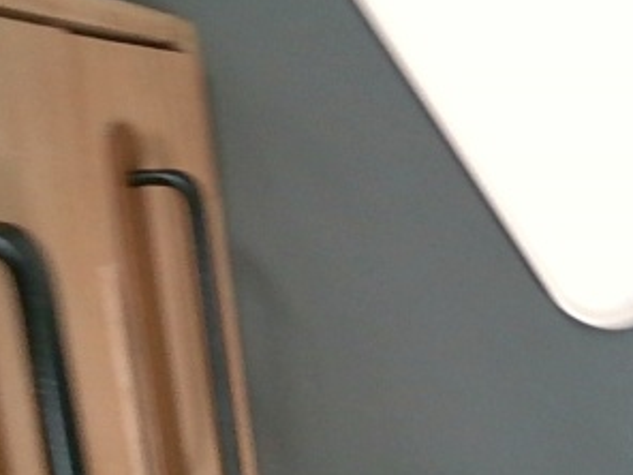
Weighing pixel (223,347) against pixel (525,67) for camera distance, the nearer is pixel (223,347).
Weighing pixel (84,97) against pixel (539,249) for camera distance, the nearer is pixel (84,97).
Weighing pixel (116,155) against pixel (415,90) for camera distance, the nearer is pixel (116,155).
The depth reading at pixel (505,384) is forty-nine centimetres.
